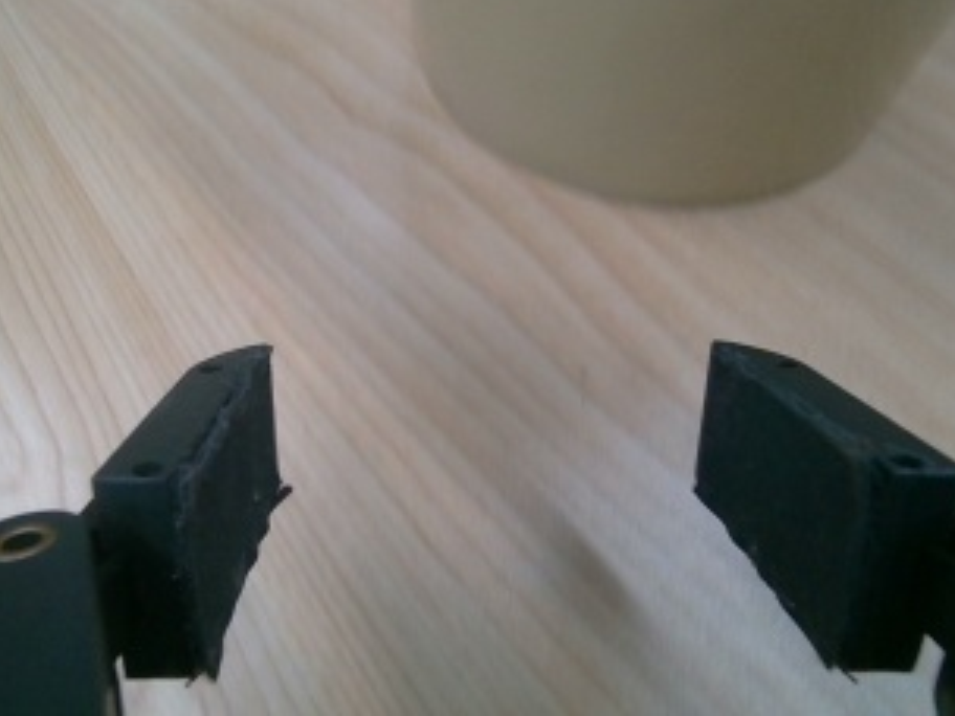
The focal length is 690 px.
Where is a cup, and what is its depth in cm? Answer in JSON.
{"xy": [673, 80], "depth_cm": 14.2}
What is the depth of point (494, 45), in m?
0.155
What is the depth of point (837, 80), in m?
0.144
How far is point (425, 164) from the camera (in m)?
0.177
